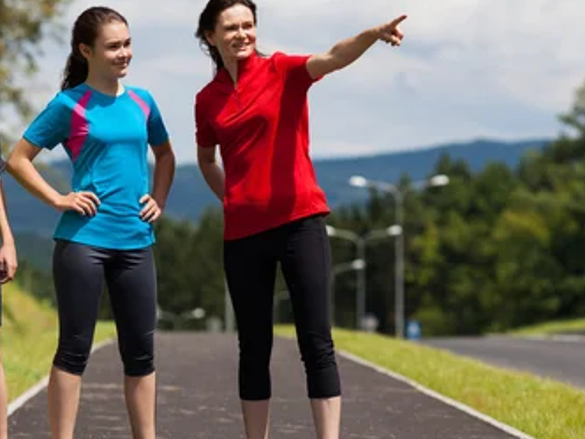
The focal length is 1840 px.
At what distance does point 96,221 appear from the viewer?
26.5 feet

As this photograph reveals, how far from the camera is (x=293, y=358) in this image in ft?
68.5

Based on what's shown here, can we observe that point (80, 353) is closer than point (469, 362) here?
Yes

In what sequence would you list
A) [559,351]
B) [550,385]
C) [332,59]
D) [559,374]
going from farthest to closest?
[559,351] → [559,374] → [550,385] → [332,59]

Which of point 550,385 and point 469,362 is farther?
point 469,362

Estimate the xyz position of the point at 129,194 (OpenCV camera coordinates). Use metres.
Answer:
(-0.72, -0.11, 8.09)

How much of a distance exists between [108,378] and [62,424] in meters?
8.41

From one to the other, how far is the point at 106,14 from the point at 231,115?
28.7 inches

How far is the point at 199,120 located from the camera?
26.7 ft

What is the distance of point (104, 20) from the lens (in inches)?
320

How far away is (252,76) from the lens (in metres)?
8.04

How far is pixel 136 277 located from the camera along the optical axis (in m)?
8.17

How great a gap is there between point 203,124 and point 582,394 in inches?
314

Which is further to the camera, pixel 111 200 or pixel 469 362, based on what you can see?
pixel 469 362

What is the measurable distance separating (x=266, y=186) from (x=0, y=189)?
123 cm

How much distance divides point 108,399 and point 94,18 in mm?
6185

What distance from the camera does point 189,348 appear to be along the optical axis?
2387 centimetres

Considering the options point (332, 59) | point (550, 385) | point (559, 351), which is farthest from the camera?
point (559, 351)

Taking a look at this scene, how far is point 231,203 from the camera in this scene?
8058 millimetres

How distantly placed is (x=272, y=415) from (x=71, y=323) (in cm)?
464

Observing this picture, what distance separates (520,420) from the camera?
12096mm

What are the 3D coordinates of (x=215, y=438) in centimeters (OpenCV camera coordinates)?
(-45, 129, 1084)

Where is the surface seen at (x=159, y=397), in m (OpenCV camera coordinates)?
(-1.02, 1.37, 14.17)
